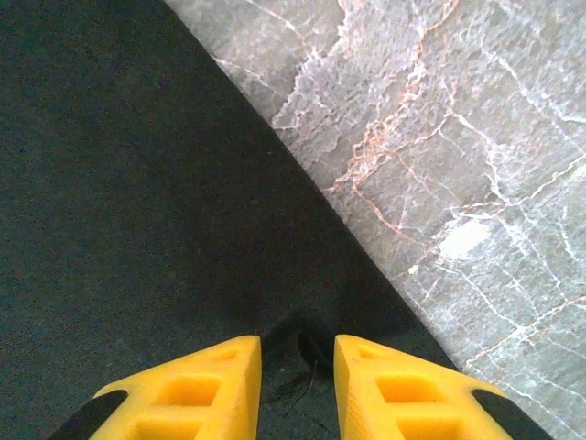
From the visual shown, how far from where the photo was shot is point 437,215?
93mm

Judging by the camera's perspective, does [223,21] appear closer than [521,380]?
Yes

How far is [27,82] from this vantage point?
86 millimetres

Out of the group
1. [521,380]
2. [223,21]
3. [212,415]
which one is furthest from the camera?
[521,380]

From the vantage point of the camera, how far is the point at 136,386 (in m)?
0.065

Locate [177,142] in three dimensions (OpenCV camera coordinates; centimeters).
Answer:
(-2.9, -1.8, 8.8)

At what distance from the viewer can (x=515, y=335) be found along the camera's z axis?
0.103m

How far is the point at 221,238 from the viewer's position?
0.094m

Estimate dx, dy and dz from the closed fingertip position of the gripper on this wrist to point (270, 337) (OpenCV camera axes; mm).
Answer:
(-8, -1, 9)

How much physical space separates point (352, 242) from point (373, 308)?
0.066ft

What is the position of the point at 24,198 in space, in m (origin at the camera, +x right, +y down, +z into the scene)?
(-0.073, -0.005, 0.095)

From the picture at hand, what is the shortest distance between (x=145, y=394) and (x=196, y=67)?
7.0cm

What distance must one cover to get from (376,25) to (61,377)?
0.442ft

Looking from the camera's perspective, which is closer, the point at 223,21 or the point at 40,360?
the point at 223,21

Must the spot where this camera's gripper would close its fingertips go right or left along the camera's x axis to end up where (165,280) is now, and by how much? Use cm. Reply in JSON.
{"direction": "left", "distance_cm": 3.7}

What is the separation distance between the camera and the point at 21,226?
0.097m

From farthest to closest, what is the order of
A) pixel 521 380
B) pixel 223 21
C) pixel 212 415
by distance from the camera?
pixel 521 380 > pixel 223 21 > pixel 212 415

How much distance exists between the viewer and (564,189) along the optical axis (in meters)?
0.090

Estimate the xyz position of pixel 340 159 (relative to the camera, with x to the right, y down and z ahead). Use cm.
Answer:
(1.1, -1.4, 9.0)

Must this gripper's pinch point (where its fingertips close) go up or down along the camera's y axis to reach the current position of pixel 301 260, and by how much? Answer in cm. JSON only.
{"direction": "up", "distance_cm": 2.4}

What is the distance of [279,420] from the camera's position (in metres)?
0.110

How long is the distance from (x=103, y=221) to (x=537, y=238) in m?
0.116

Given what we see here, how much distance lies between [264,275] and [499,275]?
0.065 metres

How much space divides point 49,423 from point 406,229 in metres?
0.129

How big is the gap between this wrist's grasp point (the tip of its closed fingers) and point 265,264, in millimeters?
24

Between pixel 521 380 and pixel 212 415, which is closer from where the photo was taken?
pixel 212 415

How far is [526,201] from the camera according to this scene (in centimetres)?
9.2
